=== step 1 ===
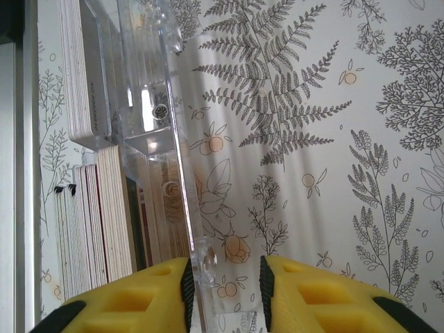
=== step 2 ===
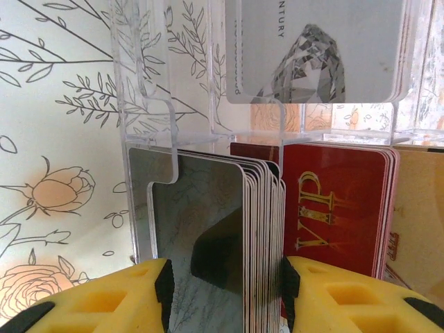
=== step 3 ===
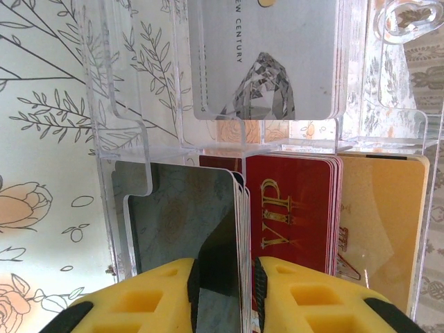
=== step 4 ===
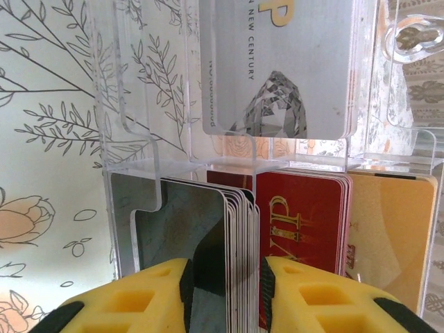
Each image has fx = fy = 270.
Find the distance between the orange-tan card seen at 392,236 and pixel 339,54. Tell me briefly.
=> Approximately 10.8 cm.
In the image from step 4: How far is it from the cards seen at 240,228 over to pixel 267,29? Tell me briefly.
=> 6.3 cm
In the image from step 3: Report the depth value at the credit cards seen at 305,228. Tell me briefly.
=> 8.9 cm, roughly.
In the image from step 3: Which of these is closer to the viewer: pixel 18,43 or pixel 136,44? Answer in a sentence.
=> The closer one is pixel 18,43.
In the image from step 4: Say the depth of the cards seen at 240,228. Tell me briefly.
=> About 8.6 cm.
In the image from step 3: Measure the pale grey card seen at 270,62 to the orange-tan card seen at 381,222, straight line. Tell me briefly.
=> Close to 6.5 cm.
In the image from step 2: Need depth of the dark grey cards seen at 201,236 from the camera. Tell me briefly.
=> 8.6 cm or so.
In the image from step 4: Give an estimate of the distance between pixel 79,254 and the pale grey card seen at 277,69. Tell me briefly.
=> Best guess: 10.1 cm.
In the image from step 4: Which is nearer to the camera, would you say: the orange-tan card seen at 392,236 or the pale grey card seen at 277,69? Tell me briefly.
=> Looks like the pale grey card.
